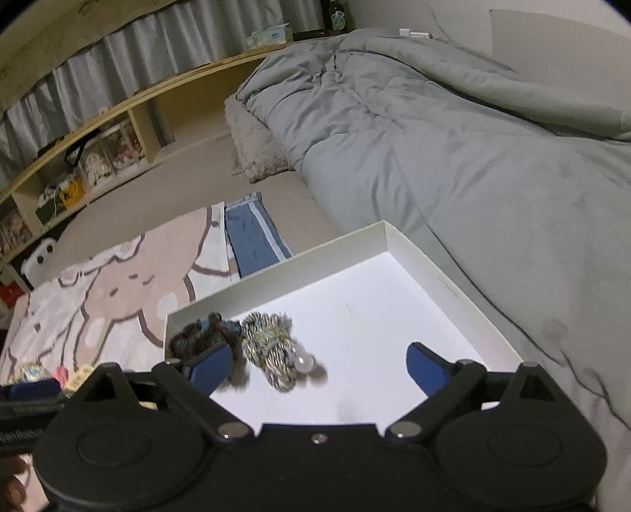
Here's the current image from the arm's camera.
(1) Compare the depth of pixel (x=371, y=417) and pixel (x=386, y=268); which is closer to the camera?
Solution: pixel (x=371, y=417)
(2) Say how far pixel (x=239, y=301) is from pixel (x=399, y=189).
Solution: 26.0 cm
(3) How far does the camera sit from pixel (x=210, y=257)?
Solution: 47.1 cm
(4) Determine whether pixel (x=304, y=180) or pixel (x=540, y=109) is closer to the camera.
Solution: pixel (x=540, y=109)
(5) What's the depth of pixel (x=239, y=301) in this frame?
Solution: 36.7 cm
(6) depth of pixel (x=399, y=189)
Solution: 37.7 cm
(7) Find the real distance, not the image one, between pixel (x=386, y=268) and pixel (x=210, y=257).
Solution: 28.9 cm
